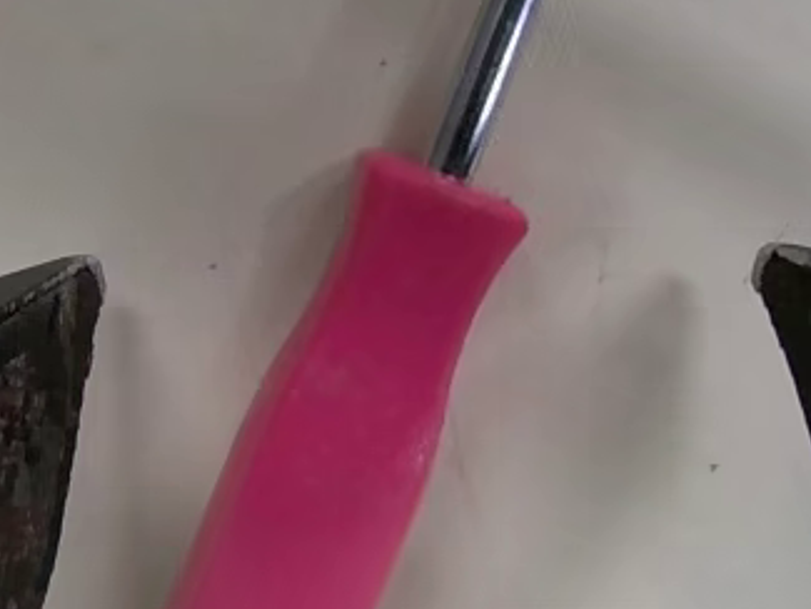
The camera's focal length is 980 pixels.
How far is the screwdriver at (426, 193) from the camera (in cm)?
10.5
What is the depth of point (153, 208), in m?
0.110
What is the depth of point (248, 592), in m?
0.106
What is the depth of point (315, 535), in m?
0.106
